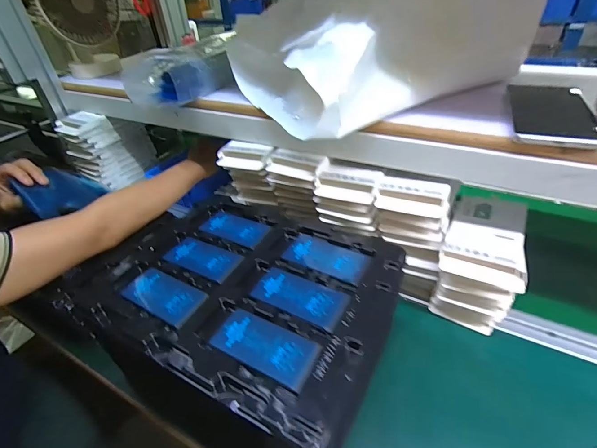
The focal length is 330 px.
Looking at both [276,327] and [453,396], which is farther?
[453,396]

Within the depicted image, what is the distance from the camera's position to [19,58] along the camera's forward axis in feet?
2.096

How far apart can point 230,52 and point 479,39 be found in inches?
13.32

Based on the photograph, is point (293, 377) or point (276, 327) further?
point (276, 327)

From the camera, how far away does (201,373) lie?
253 millimetres

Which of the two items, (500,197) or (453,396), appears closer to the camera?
(453,396)

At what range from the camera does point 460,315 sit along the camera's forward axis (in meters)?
0.454

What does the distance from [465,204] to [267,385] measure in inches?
14.74

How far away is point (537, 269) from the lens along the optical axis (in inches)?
31.66

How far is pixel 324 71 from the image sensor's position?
358 mm

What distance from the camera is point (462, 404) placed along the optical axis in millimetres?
371

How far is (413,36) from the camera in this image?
42.7 centimetres

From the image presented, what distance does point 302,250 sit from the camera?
0.364 m

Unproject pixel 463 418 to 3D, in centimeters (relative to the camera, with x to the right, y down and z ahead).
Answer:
(17.7, 21.1, 36.1)

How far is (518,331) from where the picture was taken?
0.440m

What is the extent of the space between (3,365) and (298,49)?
2.194 ft

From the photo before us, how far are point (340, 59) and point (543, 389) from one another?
424 millimetres

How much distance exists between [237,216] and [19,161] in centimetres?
40.3

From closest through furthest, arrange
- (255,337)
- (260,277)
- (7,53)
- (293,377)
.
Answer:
(293,377) → (255,337) → (260,277) → (7,53)

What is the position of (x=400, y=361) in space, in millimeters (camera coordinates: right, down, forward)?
(124, 168, 408)

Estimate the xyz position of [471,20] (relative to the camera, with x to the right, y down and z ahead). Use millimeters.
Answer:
(219, -258, 451)

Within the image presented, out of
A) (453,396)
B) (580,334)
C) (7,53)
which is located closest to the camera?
(453,396)

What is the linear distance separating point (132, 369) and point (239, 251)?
0.712 ft
